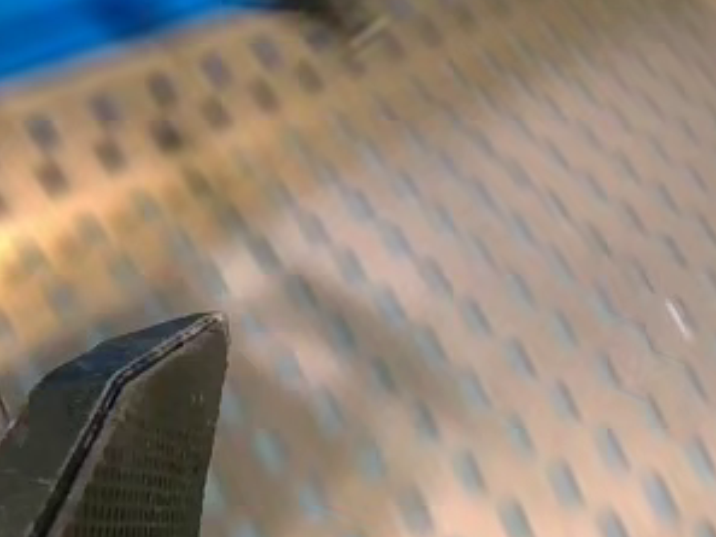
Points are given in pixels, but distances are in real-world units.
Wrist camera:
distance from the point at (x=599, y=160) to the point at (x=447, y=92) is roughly 4.9 cm
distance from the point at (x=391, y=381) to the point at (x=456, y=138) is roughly 8.4 cm
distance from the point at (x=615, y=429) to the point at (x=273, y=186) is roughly 10.5 cm
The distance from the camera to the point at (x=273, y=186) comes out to 24.9 cm.
